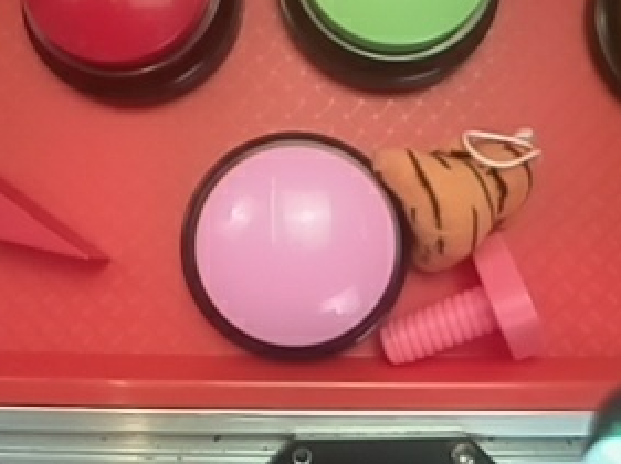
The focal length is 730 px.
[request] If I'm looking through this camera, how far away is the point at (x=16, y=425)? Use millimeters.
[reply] 287 mm
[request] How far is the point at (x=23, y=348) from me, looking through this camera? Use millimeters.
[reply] 289 mm
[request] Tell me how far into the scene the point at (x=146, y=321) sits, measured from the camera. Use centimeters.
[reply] 29.0 cm
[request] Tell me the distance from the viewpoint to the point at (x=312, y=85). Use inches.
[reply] 11.7 in
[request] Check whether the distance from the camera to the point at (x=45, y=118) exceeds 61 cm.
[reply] no
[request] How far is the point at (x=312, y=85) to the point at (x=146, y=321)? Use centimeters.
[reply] 11.6 cm
